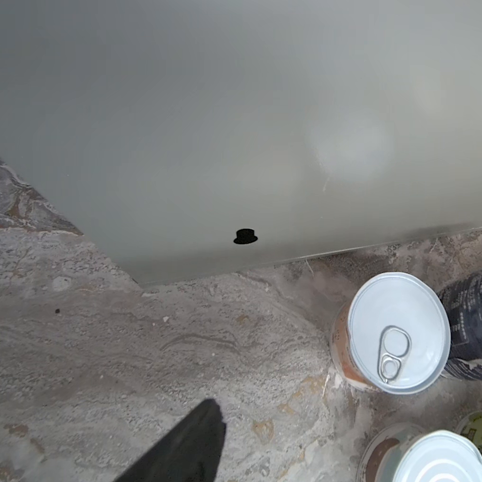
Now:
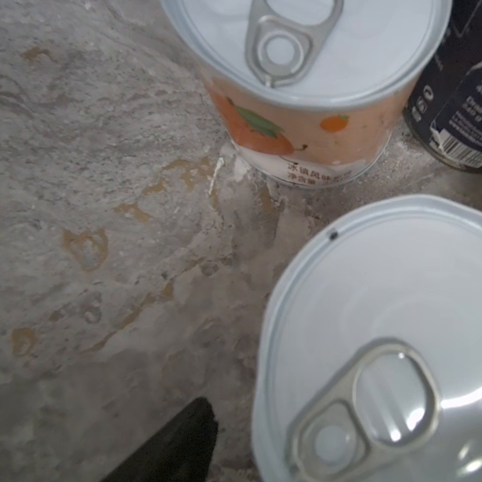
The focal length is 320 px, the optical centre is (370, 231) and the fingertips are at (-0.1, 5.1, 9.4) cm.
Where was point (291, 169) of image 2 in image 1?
[367, 386]
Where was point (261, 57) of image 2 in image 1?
[383, 370]
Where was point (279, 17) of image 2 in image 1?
[388, 353]
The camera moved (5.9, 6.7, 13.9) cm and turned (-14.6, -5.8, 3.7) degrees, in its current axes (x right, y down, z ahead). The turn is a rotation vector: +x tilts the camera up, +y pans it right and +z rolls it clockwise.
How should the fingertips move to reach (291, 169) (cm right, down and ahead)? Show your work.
Same point in image 1: (367, 386)
Lens distortion: small, but non-square pixels can throw off triangulation
Depth by eye ≈ 12.2 cm
Right of the camera ≈ -3.0 cm
Down from the camera ≈ -2.2 cm
From the fingertips = (right, down, depth) − fingertips = (-3.0, -2.2, 12.2) − (-0.1, 5.1, 9.4) = (-2.9, -7.3, 2.8) cm
Between the fingers? no
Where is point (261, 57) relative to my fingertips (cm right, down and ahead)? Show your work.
Same point in image 1: (383, 370)
Lens distortion: small, but non-square pixels can throw off triangulation
Depth by eye ≈ 7.7 cm
Right of the camera ≈ -2.6 cm
Down from the camera ≈ -3.9 cm
From the fingertips = (right, down, depth) − fingertips = (-2.6, -3.9, 7.7) − (-0.1, 5.1, 9.4) = (-2.5, -9.0, -1.7) cm
Between the fingers? no
